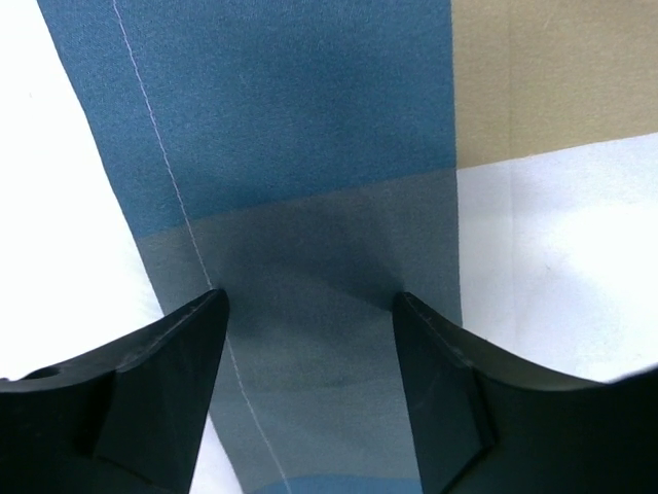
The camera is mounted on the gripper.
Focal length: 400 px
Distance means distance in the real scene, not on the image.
The direct distance between the point at (128, 261) and the point at (123, 398) works out to 8.5 cm.
Of the point at (60, 246) and the point at (588, 89), the more remote from the camera is the point at (60, 246).
From the lens, the point at (180, 393) is about 10.2 cm away.
